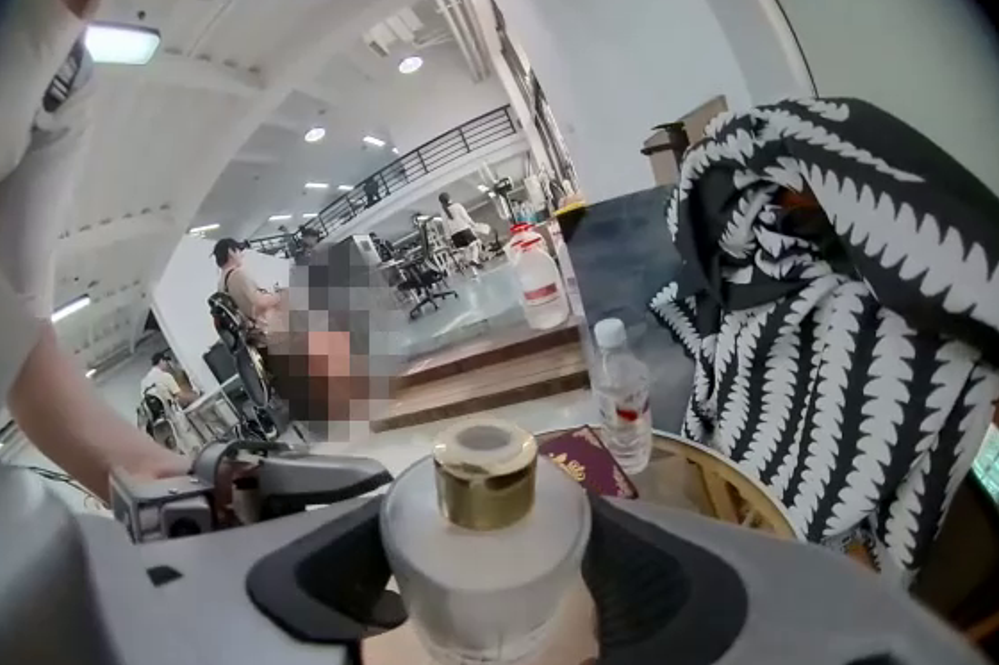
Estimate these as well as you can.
Width-wise, the gold cap comes in at one inch.
Of the gold cap and the dark red little book, the one nearer the lens is the gold cap.
